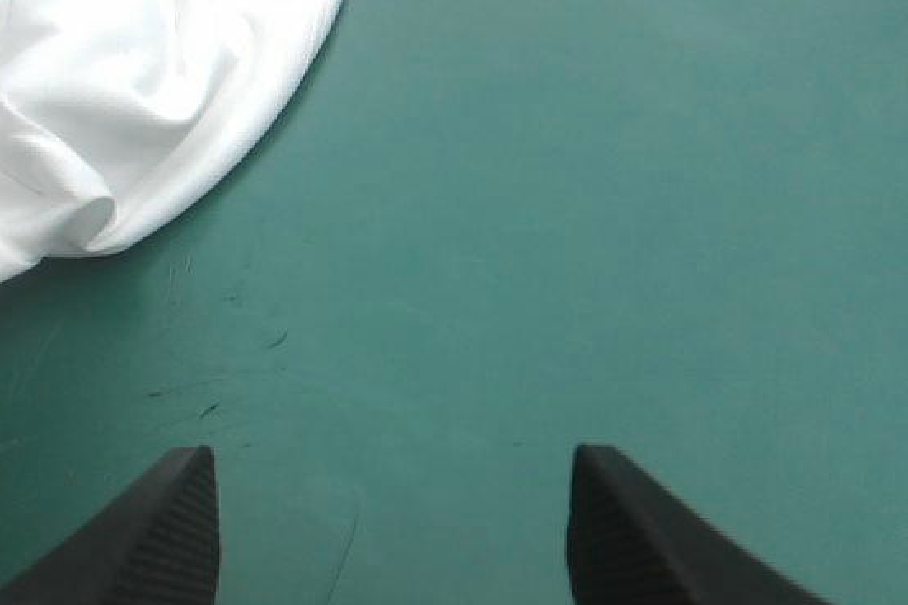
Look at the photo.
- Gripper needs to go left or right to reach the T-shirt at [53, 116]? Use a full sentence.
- The T-shirt at [53, 116] lies to the gripper's left.
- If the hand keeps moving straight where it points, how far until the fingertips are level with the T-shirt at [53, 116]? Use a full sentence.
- In the pointing direction, the distance still to close between the jaws and the T-shirt at [53, 116] is 16.3 cm.
